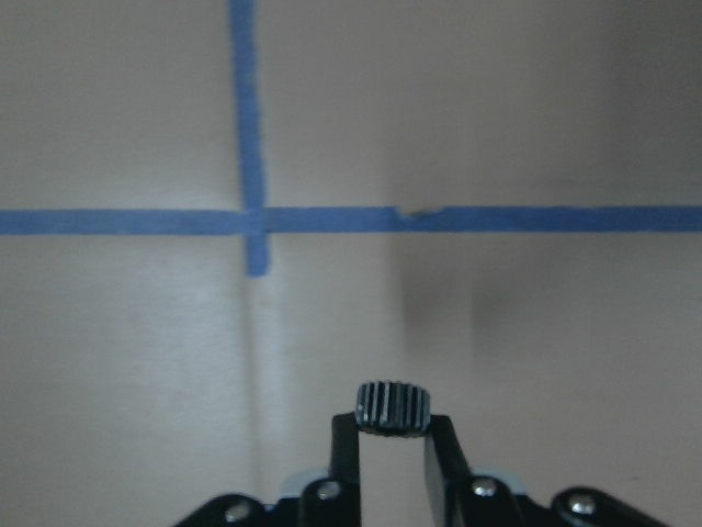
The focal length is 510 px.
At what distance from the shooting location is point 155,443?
0.218 meters

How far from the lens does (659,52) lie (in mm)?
182

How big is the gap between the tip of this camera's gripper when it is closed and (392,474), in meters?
0.066

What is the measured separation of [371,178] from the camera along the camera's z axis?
0.193m

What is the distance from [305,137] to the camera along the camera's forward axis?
0.626ft

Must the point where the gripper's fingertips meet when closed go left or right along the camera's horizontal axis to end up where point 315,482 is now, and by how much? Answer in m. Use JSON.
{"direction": "left", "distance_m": 0.020}

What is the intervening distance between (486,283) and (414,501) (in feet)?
0.327

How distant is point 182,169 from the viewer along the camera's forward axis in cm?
19.5

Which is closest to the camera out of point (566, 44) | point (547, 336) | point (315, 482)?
point (315, 482)

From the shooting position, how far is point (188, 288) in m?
0.204

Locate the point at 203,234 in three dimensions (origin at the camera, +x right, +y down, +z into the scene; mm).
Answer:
(-58, -11, 199)

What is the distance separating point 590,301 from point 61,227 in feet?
0.688

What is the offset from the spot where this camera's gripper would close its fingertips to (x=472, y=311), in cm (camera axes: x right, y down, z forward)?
(3.5, -3.9, 4.2)

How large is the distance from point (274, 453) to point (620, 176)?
0.581ft

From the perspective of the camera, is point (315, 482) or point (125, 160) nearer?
point (315, 482)

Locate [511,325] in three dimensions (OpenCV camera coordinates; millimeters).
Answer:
(63, 25, 203)

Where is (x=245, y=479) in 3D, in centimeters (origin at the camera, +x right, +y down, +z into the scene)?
(-4.7, 9.3, 22.0)

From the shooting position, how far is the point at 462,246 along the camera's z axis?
19.7 centimetres

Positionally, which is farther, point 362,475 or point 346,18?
point 362,475

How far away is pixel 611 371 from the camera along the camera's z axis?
0.205m

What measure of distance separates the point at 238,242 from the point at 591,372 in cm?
15.1

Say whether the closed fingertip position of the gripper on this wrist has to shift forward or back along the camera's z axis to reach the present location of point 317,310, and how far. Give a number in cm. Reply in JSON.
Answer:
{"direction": "forward", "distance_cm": 4.4}

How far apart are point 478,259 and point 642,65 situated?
0.296 ft

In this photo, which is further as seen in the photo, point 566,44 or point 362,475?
point 362,475

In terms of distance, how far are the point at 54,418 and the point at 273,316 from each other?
10.7 cm

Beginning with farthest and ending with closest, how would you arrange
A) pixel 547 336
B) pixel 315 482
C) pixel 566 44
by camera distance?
pixel 547 336
pixel 566 44
pixel 315 482

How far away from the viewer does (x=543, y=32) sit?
18.2cm
